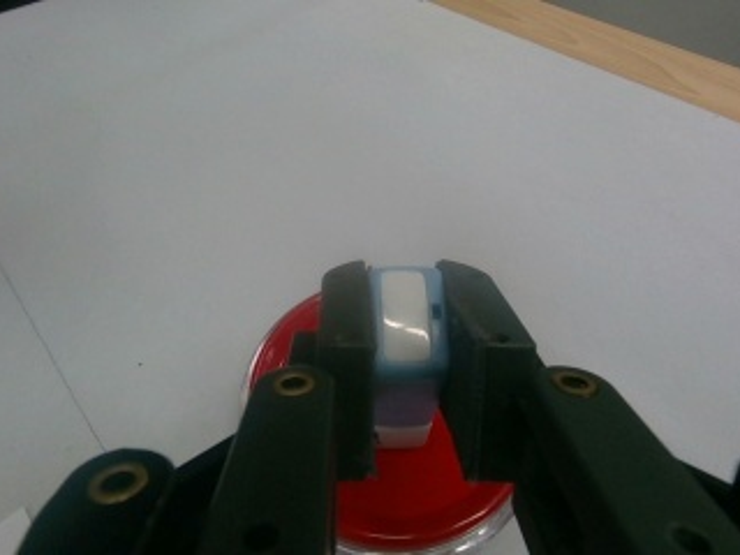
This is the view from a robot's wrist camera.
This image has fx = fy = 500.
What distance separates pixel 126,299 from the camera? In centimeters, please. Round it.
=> About 18 centimeters.
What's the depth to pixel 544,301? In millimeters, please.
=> About 180 millimeters.
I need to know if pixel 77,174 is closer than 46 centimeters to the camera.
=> Yep.
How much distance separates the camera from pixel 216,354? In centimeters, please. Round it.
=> About 17 centimeters.
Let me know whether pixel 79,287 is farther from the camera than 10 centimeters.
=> Yep.
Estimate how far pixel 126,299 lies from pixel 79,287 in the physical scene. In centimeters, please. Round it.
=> About 2 centimeters.
